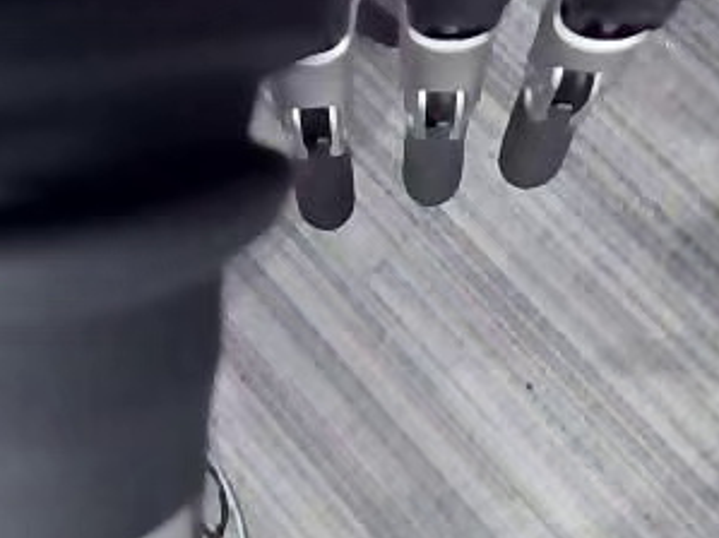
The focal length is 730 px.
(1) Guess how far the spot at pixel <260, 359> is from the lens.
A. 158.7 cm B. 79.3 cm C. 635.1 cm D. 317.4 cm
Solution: B. 79.3 cm
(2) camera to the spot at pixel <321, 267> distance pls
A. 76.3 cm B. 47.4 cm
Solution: A. 76.3 cm
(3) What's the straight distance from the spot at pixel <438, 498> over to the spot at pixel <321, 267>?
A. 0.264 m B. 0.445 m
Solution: A. 0.264 m
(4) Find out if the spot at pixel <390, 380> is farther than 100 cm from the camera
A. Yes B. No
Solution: B. No
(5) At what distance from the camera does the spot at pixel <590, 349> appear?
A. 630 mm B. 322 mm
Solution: A. 630 mm
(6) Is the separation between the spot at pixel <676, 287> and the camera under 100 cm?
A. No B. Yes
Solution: B. Yes
